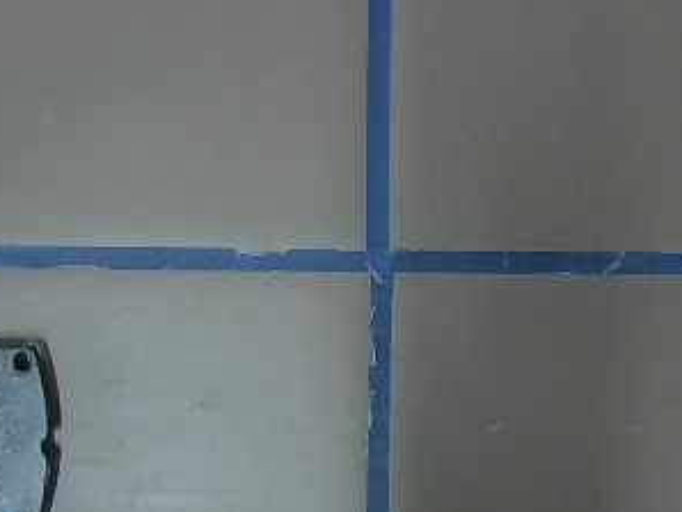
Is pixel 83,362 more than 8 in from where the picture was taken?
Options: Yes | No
Yes
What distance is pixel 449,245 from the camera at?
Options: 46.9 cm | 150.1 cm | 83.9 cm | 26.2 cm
46.9 cm
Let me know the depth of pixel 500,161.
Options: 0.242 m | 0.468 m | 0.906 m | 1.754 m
0.468 m
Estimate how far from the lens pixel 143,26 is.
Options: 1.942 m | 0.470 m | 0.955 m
0.470 m
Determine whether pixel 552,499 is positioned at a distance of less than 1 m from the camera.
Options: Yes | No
Yes
